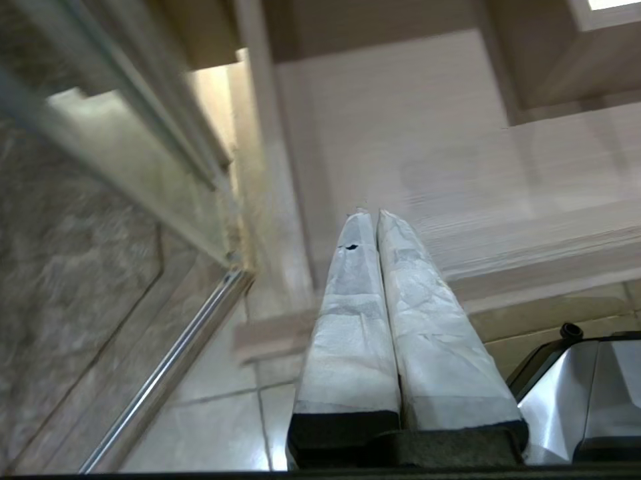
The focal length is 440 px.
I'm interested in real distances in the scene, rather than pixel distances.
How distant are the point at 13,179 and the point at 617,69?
82.4 centimetres

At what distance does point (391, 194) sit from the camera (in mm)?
416

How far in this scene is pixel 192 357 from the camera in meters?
0.612

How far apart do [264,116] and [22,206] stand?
0.572 metres

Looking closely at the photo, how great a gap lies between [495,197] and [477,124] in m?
0.081

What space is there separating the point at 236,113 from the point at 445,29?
0.394 meters

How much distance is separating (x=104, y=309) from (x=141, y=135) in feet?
1.063

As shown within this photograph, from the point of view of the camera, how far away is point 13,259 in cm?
65.7

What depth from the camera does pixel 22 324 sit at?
0.623 metres

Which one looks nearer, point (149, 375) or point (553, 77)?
point (553, 77)

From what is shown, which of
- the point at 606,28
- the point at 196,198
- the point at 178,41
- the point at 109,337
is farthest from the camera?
the point at 109,337

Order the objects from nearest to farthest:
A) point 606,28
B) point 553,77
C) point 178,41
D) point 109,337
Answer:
point 606,28
point 553,77
point 178,41
point 109,337

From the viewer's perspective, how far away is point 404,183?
41.9cm

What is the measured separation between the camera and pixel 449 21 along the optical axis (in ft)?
1.541

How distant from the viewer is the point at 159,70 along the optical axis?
1.457 feet

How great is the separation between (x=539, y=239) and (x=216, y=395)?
0.469 meters

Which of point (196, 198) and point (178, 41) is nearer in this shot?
point (178, 41)

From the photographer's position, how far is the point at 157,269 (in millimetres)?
645

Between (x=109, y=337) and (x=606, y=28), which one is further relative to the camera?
(x=109, y=337)

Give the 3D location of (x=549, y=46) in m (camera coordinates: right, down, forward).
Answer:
(0.200, -0.169, 0.370)

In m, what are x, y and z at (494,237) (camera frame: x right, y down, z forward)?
(0.164, -0.002, 0.401)

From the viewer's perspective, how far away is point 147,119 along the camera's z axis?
43.4 cm

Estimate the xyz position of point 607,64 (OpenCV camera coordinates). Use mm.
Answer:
(261, -160, 384)
